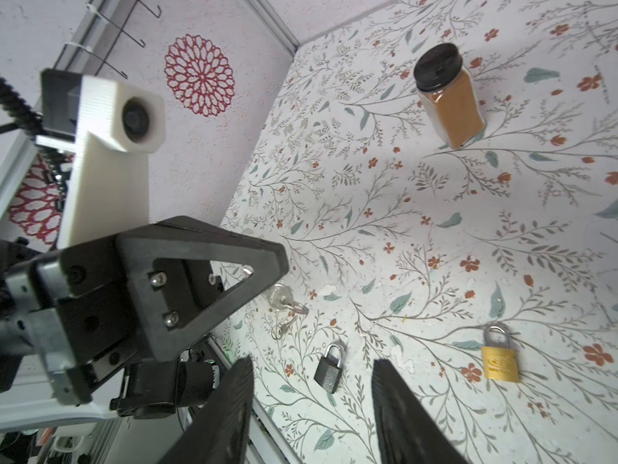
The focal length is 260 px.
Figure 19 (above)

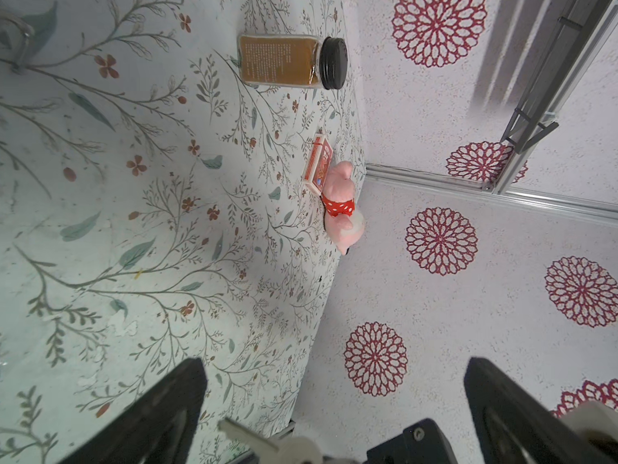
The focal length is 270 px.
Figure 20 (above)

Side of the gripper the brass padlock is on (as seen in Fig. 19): right
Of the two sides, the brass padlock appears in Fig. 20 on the left.
